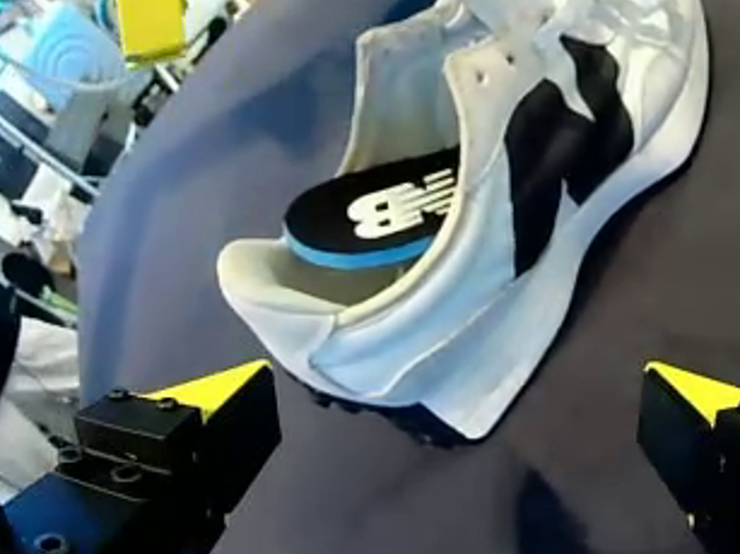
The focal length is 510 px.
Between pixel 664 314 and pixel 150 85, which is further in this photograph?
pixel 150 85

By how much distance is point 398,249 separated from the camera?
170mm

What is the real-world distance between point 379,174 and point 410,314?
6.7 cm

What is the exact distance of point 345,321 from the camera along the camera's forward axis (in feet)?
0.543

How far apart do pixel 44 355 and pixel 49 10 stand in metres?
2.325

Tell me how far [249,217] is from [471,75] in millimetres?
315

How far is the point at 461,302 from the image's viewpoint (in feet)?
0.570

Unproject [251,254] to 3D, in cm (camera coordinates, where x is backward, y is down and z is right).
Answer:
(-17.7, -0.7, -4.2)

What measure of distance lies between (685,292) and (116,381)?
20.31 inches

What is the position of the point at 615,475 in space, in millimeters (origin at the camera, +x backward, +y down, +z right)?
(-170, 81, 90)

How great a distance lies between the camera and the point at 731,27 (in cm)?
19.7

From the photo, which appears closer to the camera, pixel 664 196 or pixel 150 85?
pixel 664 196

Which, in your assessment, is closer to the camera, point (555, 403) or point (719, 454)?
point (719, 454)

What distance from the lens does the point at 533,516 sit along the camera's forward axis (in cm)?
18.4

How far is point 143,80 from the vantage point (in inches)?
115.13

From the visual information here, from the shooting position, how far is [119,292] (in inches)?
22.91

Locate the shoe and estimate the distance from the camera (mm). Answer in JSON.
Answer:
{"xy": [500, 150], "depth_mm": 159}

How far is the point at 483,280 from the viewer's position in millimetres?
174
